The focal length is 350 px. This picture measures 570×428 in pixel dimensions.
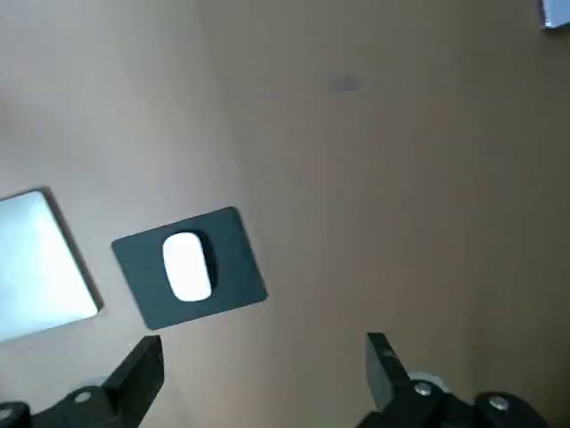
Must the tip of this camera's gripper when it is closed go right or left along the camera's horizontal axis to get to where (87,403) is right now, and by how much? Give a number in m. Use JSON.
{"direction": "left", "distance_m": 0.045}

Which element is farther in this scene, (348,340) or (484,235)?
(348,340)

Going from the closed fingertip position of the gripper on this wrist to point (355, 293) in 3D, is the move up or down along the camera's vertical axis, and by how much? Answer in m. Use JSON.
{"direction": "down", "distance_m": 0.072}

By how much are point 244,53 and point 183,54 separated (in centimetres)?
8.4

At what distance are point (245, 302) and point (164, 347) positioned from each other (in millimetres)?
163

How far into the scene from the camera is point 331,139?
498mm

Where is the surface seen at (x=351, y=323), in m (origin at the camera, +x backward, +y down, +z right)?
(-0.573, 0.179, 0.108)

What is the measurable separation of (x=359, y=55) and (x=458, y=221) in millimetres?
289

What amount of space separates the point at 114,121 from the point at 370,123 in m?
0.365

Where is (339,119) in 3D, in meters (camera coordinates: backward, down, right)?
(-0.491, -0.136, 0.076)

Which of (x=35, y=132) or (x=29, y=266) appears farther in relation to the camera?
(x=29, y=266)

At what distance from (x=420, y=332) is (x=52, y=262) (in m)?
0.608

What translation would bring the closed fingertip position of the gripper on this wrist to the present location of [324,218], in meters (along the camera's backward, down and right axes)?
(-0.372, -0.051, 0.067)

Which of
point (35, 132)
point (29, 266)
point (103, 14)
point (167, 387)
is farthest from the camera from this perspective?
point (167, 387)

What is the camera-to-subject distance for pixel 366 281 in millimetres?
554

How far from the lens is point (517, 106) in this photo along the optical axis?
0.490 meters

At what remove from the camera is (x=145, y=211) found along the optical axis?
0.521 meters

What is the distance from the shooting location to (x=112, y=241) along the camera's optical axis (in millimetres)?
532

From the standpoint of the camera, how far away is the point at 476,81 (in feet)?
1.578

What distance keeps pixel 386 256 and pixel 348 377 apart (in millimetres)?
232

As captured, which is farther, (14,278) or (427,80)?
(14,278)

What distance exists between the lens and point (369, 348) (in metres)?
0.133

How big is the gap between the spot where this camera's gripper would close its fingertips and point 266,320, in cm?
43.2

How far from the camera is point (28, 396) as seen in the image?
1.971 ft

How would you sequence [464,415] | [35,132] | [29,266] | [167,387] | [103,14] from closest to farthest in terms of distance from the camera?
1. [464,415]
2. [103,14]
3. [35,132]
4. [29,266]
5. [167,387]

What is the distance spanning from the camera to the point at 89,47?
1.520 ft

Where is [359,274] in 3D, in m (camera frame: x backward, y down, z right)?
(-0.551, 0.094, 0.117)
